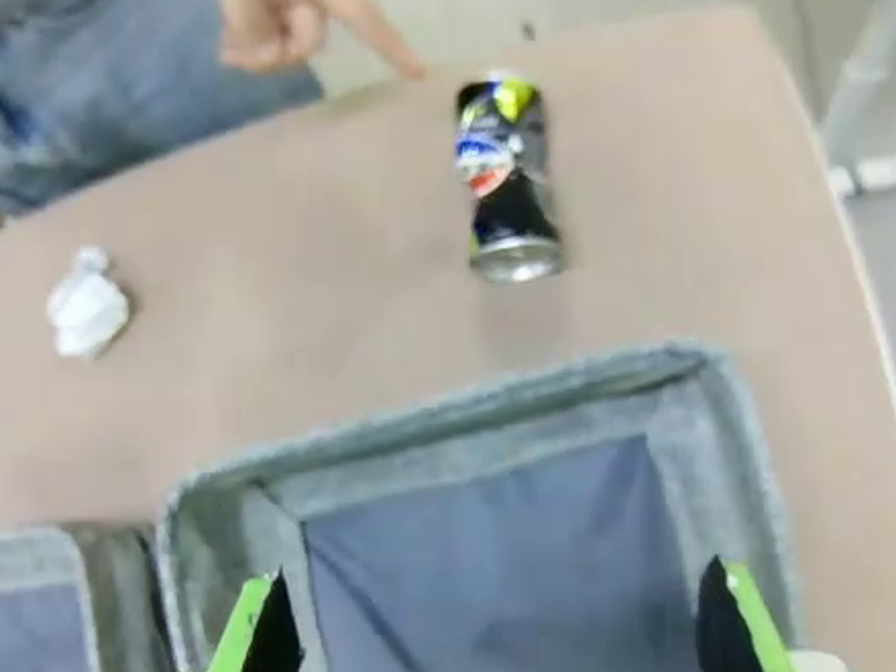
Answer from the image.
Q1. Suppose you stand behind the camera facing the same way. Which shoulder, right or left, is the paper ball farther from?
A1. Right.

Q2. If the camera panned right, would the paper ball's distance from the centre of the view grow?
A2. Yes.

